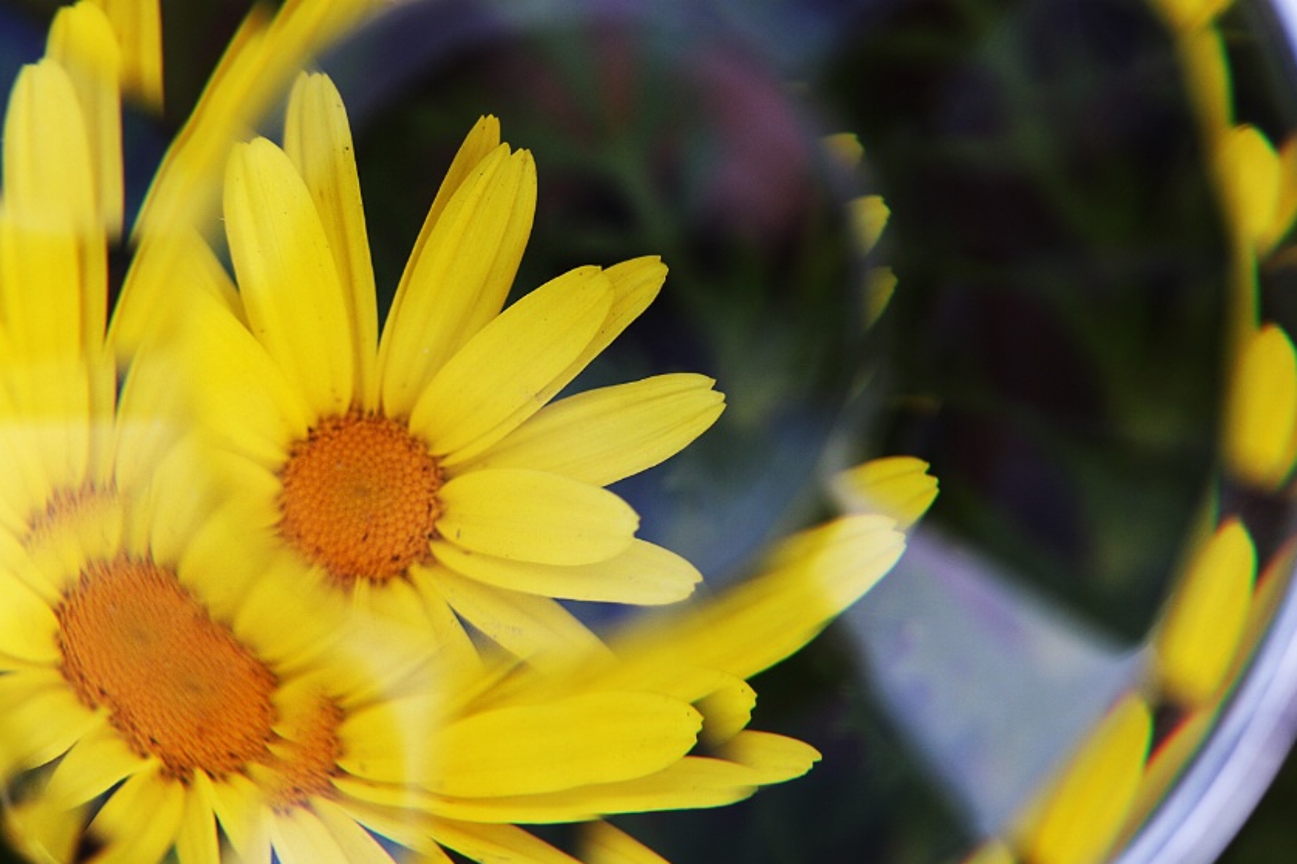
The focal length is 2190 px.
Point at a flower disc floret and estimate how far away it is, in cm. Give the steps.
Position in the image: (361, 497)
Endpoints: (328, 417), (392, 576)
Size in the image = √((392 − 328)² + (576 − 417)²) = 171 px
Physical size ≈ 1.4 cm
Depth = focal length × physical size ÷ size in the image = 2190 × 1.4 ÷ 171 = 17.9 cm
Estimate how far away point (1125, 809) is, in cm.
18.6
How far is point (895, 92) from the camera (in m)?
0.204
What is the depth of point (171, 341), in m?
0.181
